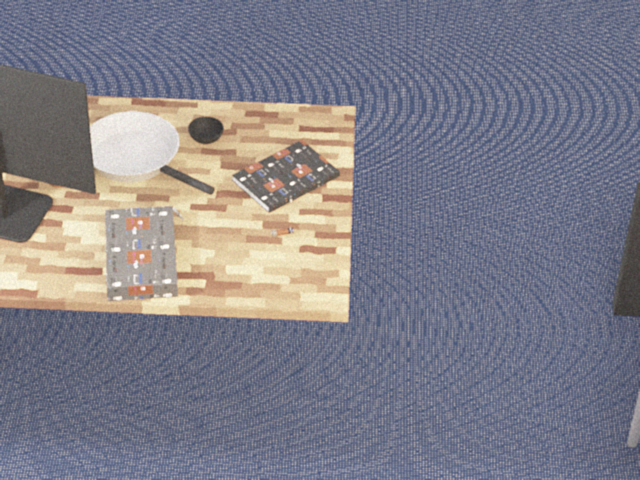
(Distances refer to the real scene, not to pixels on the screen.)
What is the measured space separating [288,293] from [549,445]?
1167 millimetres

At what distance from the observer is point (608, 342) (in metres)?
4.83

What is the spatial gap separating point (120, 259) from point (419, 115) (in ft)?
6.72

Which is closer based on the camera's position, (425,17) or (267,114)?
(267,114)

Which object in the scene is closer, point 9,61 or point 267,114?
point 267,114

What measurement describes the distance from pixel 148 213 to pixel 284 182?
1.150ft

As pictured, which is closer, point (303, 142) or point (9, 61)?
point (303, 142)

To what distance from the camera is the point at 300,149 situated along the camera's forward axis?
4.07 m

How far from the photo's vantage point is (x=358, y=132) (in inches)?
216.26

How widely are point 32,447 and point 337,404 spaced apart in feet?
2.80

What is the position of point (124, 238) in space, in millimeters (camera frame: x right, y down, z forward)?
(-451, -3, 3783)

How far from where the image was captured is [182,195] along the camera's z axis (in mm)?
3959

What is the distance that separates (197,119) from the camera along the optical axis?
411.6 cm

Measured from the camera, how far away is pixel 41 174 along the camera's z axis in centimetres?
376.5

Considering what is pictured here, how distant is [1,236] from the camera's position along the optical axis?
3830 mm

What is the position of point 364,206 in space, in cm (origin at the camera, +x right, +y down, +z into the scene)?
(14.2, -10.7, 523.0)

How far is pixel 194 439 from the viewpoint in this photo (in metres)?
4.53
